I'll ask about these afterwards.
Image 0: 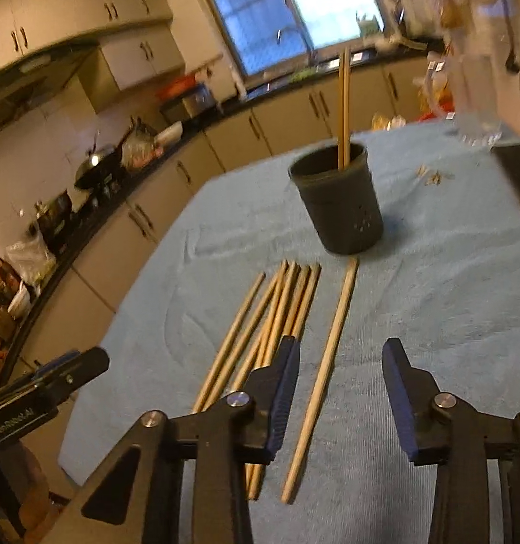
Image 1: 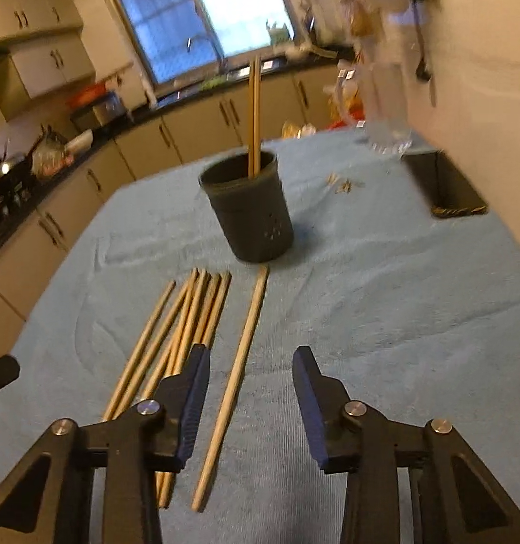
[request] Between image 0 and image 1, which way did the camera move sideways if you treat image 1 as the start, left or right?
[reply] left
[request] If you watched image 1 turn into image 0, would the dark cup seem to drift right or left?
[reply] right
